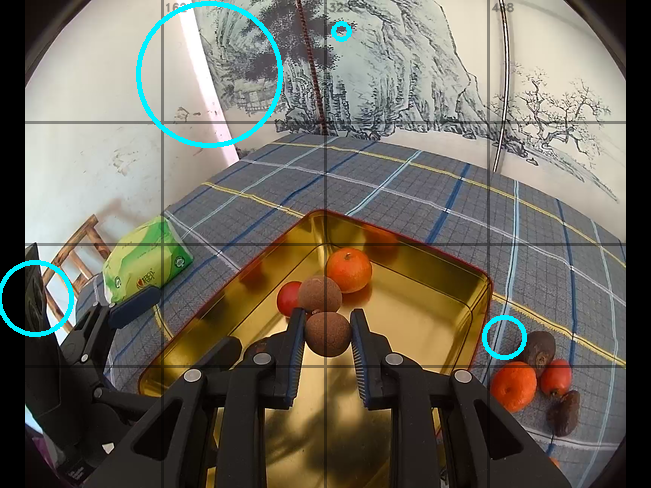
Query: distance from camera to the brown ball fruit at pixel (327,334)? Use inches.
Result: Approximately 4.0 inches
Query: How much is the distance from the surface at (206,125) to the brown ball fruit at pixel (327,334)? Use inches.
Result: Approximately 42.4 inches
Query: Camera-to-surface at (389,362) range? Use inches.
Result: Approximately 3.0 inches
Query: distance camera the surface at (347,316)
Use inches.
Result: Approximately 7.6 inches
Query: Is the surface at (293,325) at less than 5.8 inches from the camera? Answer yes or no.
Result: Yes
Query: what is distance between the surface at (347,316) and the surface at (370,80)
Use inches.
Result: Approximately 21.9 inches
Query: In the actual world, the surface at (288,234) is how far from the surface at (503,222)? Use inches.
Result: Approximately 11.0 inches
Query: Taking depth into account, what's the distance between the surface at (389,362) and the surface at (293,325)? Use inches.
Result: Approximately 1.8 inches
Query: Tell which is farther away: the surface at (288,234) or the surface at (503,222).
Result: The surface at (503,222)
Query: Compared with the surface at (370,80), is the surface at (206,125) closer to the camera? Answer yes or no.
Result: No
